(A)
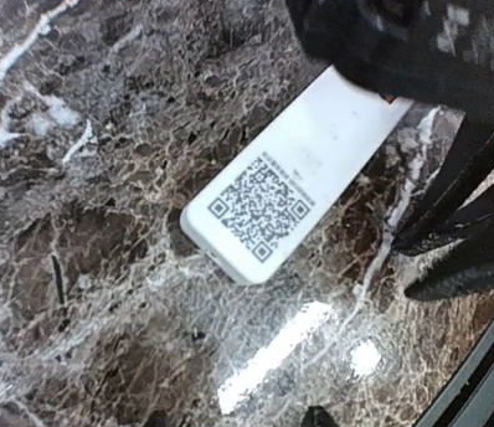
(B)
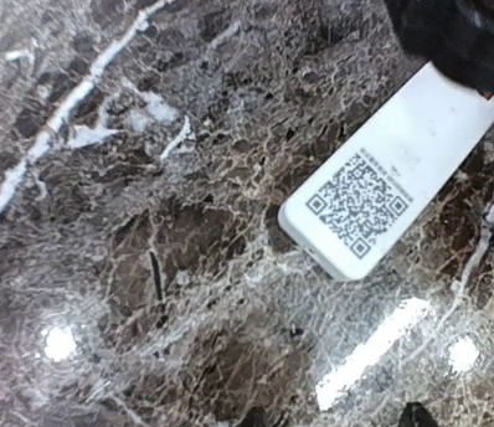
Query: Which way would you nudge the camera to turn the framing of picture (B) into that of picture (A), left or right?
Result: right
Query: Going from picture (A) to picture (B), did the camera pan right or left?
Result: left
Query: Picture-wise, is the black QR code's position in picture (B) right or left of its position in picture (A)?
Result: right
